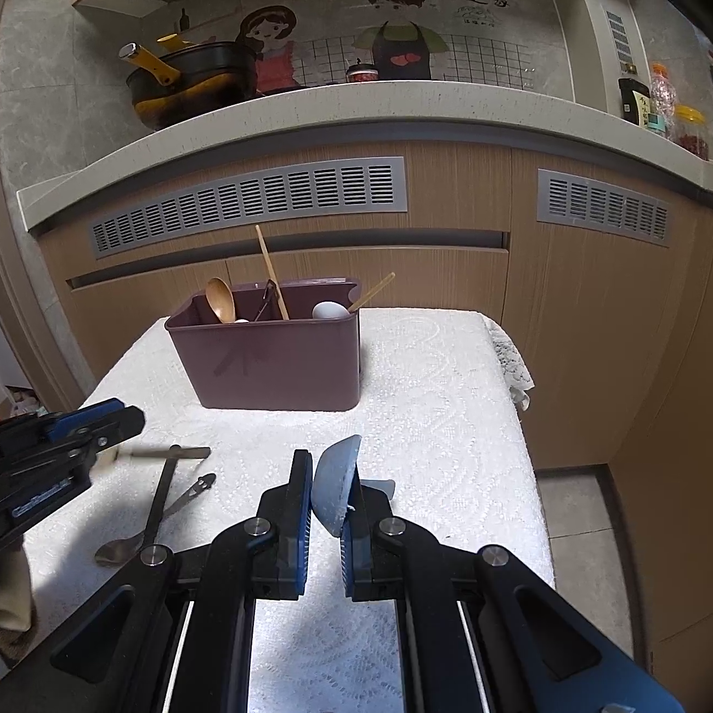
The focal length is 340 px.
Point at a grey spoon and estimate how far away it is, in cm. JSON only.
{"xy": [114, 553], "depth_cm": 21.7}
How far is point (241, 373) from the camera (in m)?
0.323
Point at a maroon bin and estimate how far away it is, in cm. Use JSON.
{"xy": [272, 362], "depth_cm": 30.9}
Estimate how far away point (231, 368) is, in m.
0.321
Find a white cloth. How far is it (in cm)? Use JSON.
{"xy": [434, 417], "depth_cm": 31.3}
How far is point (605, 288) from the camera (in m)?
0.399
